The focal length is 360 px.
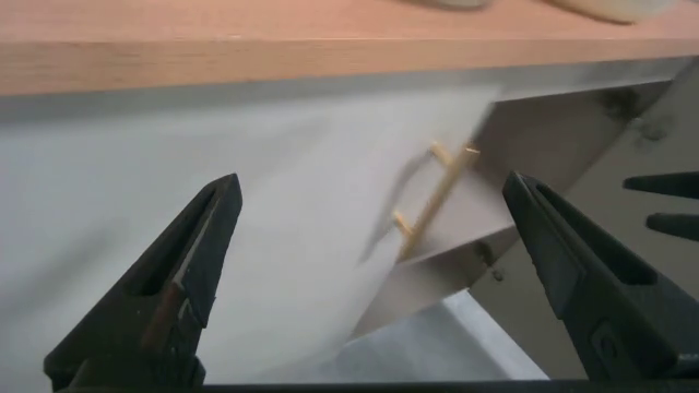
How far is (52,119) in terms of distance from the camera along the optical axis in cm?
11.3

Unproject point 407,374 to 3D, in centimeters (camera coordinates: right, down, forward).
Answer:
(13.7, 40.4, 82.4)

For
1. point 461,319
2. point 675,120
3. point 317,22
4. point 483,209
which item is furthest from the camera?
point 461,319

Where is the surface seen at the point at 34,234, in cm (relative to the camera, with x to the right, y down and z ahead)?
(-12.3, 1.3, 13.7)

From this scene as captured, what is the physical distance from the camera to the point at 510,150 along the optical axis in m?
0.70

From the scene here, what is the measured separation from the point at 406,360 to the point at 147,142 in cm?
83.5

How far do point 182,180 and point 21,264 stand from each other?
72 millimetres

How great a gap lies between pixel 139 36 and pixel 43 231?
97 millimetres

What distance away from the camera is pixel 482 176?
0.72 meters

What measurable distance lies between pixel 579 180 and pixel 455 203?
20.5 cm

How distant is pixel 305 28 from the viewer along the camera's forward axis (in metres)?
0.12

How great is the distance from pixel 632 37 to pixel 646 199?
38.6 cm

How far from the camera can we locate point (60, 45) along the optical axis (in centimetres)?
8.5

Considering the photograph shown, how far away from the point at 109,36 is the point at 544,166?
27.63 inches

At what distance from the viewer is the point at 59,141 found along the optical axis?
0.12m

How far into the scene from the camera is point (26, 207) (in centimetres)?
12.6

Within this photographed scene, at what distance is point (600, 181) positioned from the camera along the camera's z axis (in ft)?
1.87

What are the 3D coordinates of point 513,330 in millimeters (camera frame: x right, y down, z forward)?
(376, 293, 805)

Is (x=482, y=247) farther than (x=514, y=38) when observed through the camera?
Yes

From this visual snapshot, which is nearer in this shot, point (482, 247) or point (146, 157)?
point (146, 157)

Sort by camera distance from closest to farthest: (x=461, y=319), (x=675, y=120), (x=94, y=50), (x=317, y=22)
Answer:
(x=94, y=50) → (x=317, y=22) → (x=675, y=120) → (x=461, y=319)

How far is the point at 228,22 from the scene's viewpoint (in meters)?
0.11

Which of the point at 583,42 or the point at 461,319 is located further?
the point at 461,319
